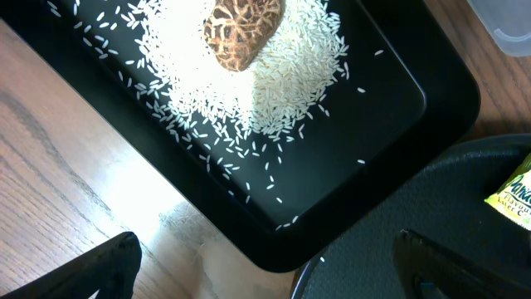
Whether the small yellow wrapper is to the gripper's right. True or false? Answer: true
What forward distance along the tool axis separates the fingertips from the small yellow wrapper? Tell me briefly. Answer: About 107 mm, forward only.
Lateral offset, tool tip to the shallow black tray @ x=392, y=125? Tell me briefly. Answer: Probably 99 mm right.
